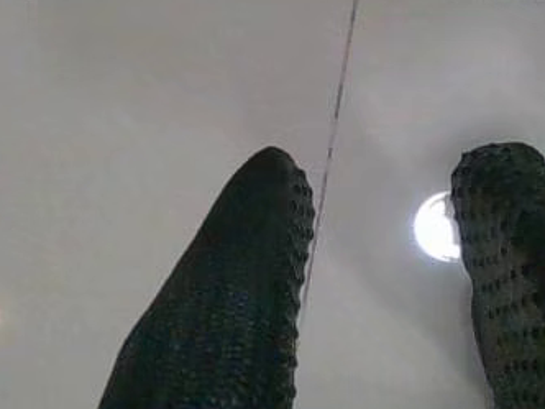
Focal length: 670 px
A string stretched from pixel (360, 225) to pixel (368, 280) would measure 4.9 centimetres.
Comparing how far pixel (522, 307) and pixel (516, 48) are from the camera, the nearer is pixel (522, 307).
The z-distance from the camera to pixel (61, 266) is 69.7 centimetres.
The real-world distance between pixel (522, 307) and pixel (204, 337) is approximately 3.4 centimetres.
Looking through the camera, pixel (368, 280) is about 60.3 centimetres away.
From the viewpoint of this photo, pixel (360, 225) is 60.5 centimetres away.
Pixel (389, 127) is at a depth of 59.6 centimetres.
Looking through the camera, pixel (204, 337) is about 6.5 centimetres away.
